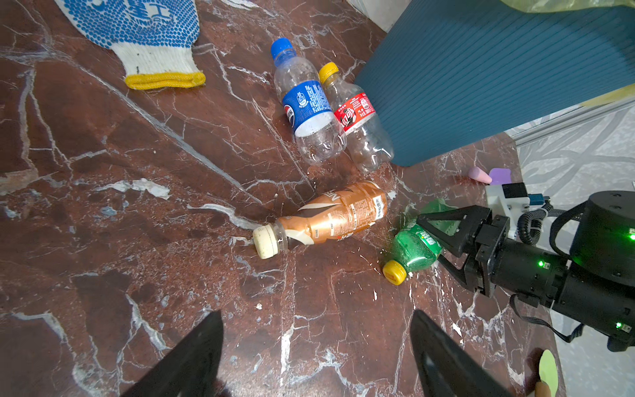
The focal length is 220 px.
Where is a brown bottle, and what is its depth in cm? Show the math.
Location: (337, 216)
Edges: (254, 243), (386, 198)
Size in pixels = √((386 − 254)² + (243 − 198)²) = 139 px
Real size ≈ 16.6 cm
Distance = focal length × real size / size in pixels = 220 × 16.6 / 139 = 26.3 cm
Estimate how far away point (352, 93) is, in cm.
31.2
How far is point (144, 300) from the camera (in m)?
0.196
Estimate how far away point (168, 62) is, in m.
0.247
